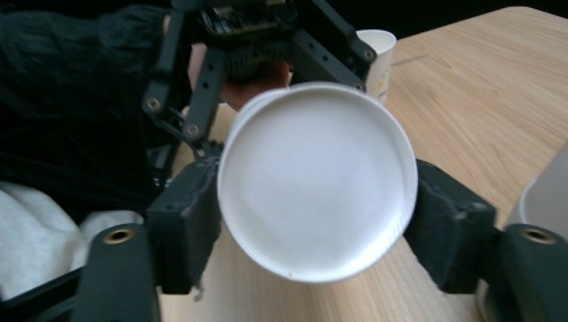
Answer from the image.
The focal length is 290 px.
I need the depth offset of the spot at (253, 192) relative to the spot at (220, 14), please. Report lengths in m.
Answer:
about -0.064 m
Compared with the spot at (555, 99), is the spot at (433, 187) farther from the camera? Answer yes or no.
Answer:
no
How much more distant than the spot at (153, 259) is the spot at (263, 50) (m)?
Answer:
about 0.098 m
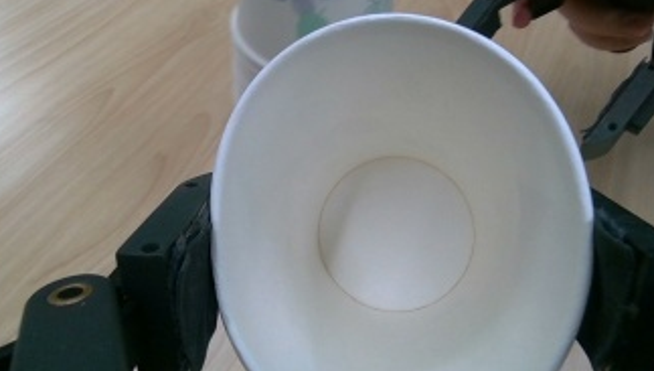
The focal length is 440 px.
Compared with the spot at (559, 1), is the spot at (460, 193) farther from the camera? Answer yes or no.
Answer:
no
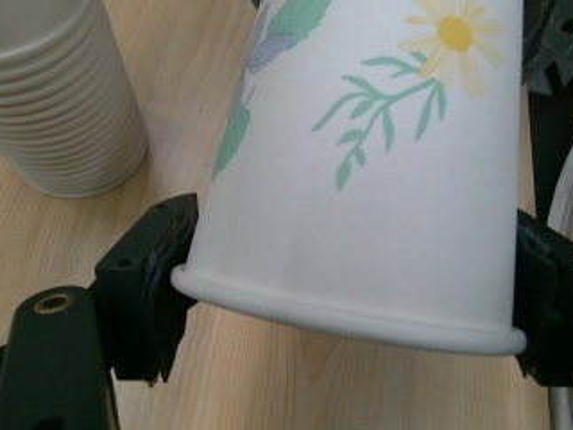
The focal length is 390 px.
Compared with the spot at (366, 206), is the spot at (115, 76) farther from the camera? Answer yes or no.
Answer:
yes
